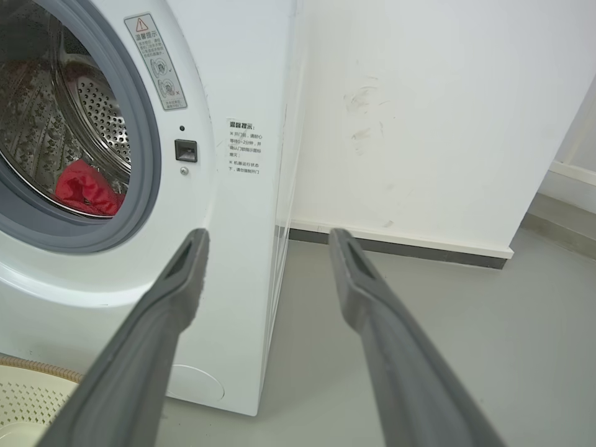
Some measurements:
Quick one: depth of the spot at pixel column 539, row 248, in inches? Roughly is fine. 46 inches
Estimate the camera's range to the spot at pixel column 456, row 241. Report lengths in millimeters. 1000 millimeters
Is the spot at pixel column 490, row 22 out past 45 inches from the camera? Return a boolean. false
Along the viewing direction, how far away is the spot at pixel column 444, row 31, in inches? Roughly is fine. 29 inches
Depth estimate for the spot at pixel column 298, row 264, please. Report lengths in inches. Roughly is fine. 38 inches
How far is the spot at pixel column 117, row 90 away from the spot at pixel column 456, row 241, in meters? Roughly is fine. 1.00 meters
